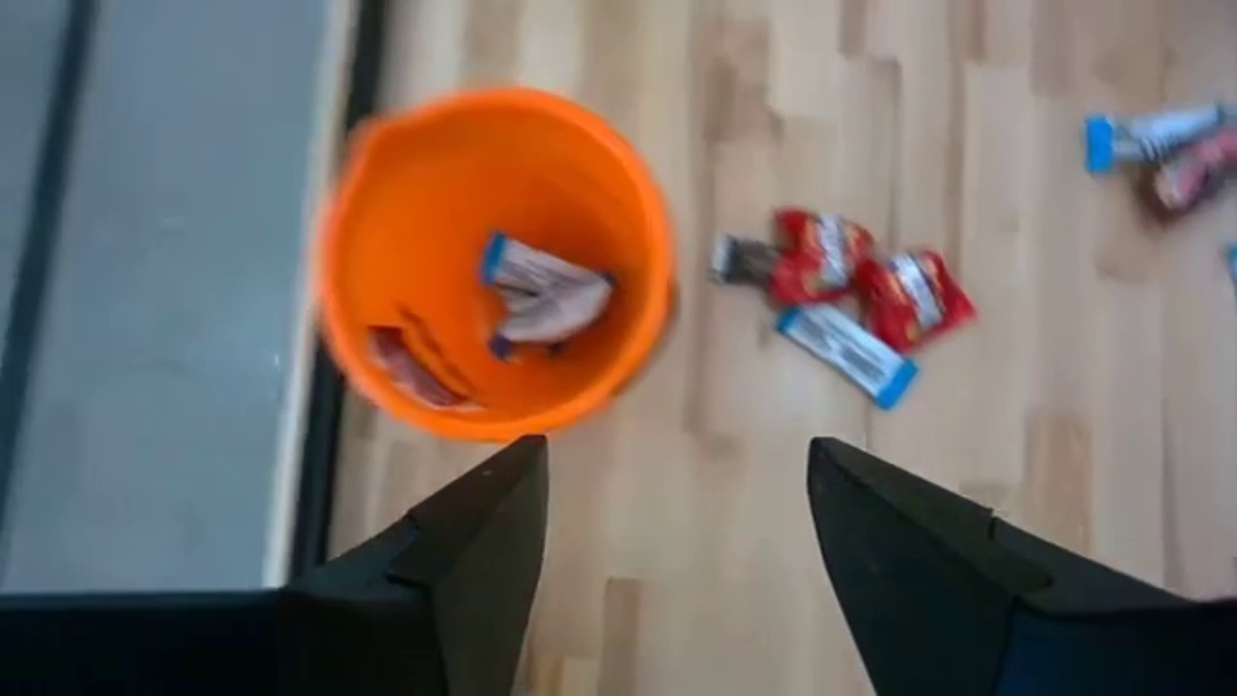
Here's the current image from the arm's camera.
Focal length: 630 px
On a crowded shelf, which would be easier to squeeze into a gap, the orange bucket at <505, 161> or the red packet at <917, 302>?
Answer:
the red packet
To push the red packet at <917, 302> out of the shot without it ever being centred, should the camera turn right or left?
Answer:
left
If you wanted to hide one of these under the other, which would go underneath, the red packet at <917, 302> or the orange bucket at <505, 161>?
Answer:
the red packet
